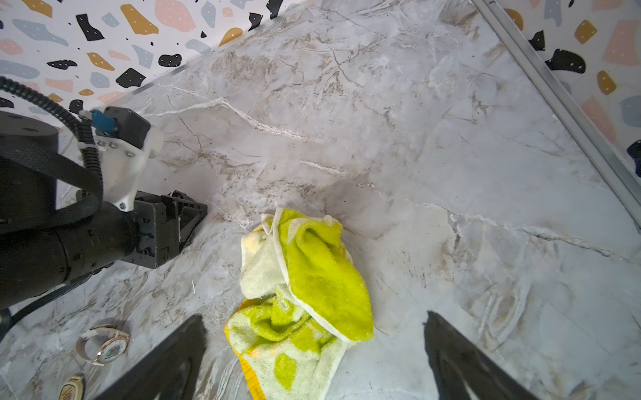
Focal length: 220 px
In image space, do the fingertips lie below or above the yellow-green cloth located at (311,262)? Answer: In the photo, the fingertips are below the yellow-green cloth located at (311,262).
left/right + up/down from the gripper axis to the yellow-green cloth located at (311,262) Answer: The in-plane displacement from the gripper axis to the yellow-green cloth located at (311,262) amounts to 1 cm left and 6 cm down.
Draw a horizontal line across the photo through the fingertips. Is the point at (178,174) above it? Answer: Yes.
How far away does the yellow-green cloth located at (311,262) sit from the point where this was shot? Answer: The camera is 22 cm from the yellow-green cloth located at (311,262).
